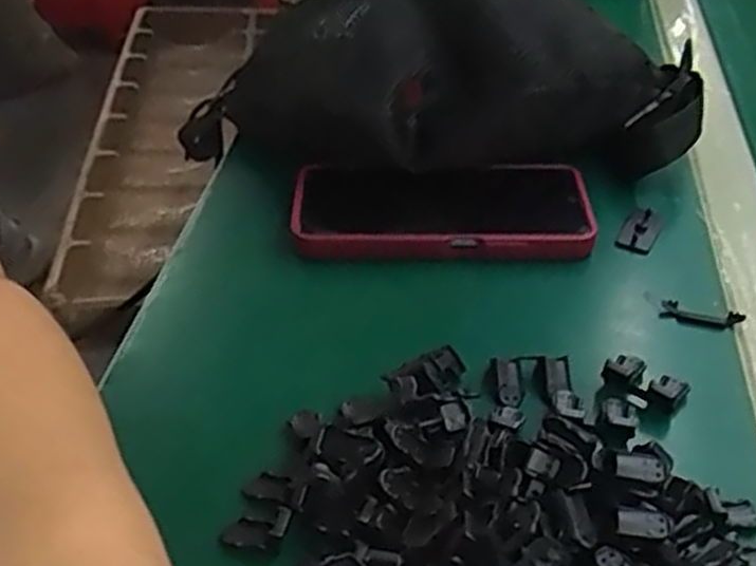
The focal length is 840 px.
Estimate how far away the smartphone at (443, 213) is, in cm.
48.1
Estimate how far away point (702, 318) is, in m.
0.433
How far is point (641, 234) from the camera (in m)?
0.485
